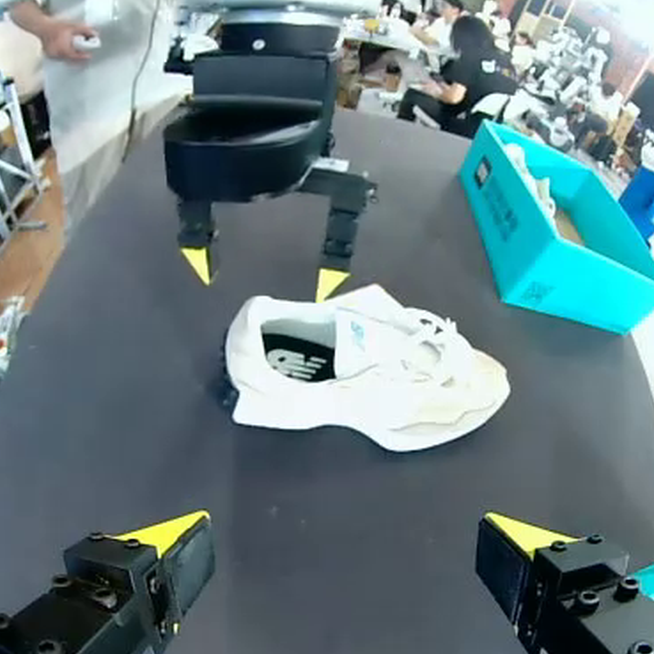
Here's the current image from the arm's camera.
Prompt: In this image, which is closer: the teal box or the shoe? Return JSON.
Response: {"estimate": "shoe"}

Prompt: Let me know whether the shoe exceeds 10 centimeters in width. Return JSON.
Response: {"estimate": true}

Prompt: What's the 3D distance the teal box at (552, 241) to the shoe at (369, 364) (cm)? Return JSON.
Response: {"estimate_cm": 30.3}

